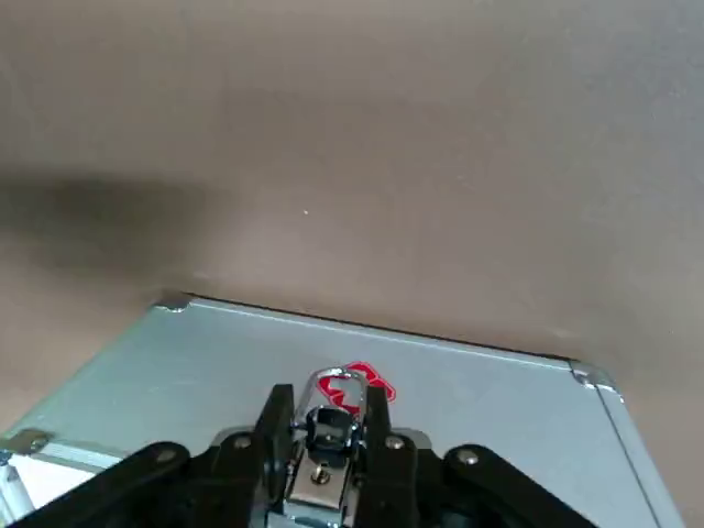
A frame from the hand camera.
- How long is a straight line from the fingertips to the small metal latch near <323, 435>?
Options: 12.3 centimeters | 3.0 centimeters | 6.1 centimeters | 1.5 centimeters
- 1.5 centimeters
